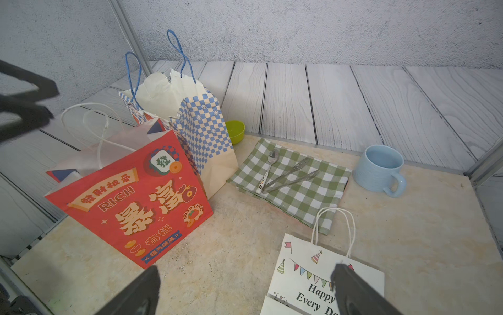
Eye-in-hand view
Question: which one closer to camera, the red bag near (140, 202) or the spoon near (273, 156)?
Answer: The red bag.

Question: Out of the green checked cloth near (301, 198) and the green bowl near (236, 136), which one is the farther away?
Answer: The green bowl.

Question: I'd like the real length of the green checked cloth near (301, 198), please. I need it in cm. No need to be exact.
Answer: 30 cm.

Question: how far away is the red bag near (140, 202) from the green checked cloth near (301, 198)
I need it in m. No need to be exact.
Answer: 0.38 m.

